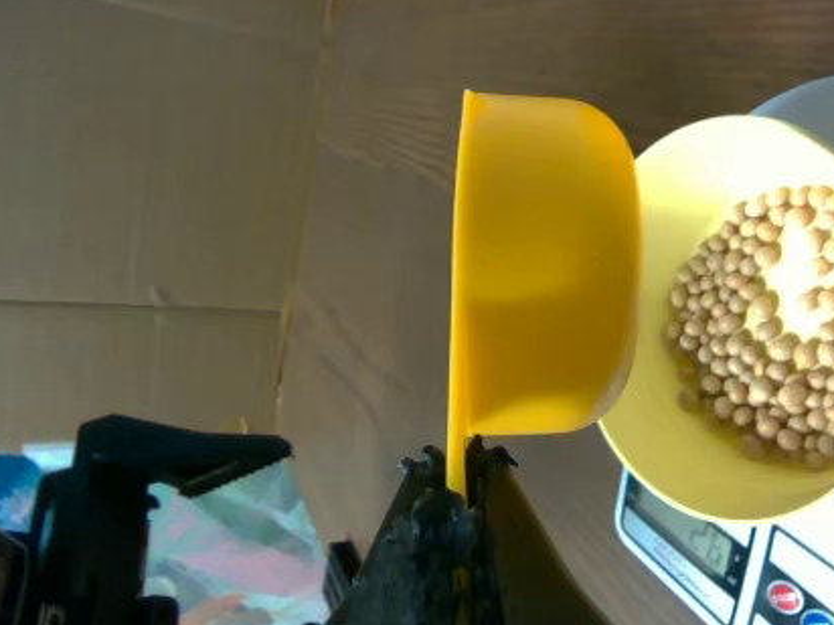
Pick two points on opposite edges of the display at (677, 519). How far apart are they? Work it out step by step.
Actual span ≈ 4.4 cm
Opposite edges: (646, 492), (727, 562)
Apparent span = sqrt((727 - 646)^2 + (562 - 492)^2) = 107 px
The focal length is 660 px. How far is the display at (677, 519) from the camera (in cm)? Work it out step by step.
Depth = focal length * actual span / apparent span = 660 * 4.4 / 107 = 27.1 cm
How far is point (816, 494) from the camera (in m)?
0.17
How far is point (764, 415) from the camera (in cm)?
21.7
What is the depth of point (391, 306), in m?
0.63
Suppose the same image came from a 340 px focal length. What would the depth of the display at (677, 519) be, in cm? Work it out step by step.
Depth = focal length * actual span / apparent span = 340 * 4.4 / 107 = 14.0 cm
